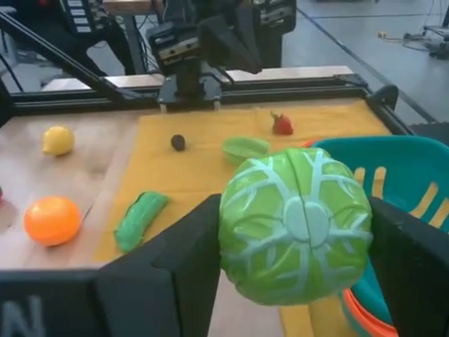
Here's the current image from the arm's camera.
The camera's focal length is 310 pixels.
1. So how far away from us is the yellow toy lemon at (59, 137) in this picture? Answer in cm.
Approx. 46.6 cm.
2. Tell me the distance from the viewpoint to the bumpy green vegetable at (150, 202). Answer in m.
Approx. 0.370 m.
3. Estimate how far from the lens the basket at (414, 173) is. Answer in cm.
Approx. 36.4 cm.
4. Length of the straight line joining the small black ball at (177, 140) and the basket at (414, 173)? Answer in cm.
Approx. 34.5 cm.
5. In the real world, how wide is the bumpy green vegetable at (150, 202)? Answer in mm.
Approx. 29 mm.
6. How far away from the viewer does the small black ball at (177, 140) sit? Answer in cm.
Approx. 48.7 cm.
